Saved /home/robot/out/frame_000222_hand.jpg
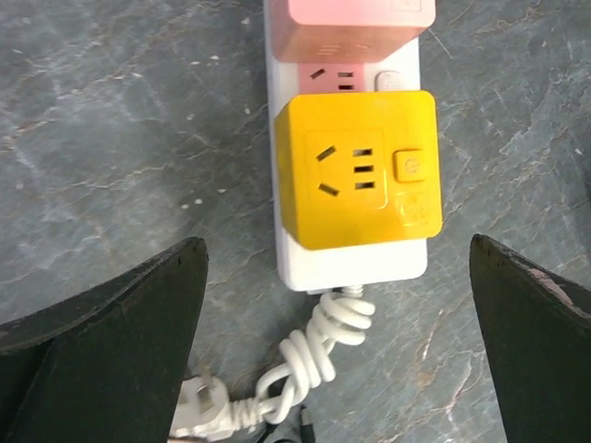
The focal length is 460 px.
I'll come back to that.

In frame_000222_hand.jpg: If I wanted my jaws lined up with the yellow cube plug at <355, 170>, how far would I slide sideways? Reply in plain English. Probably 0.7 centimeters right.
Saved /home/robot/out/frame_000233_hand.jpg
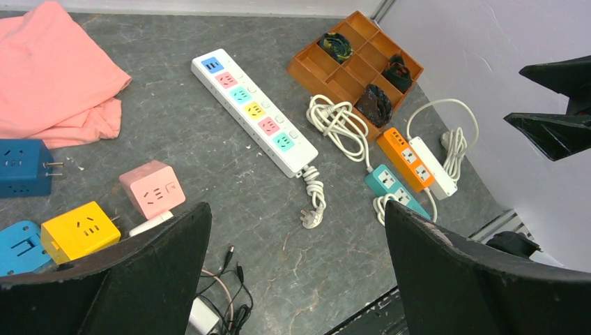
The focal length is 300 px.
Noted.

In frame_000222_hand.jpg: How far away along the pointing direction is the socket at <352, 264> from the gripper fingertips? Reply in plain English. Estimated 4.2 centimeters.
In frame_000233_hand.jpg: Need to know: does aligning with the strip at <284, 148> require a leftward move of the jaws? Yep
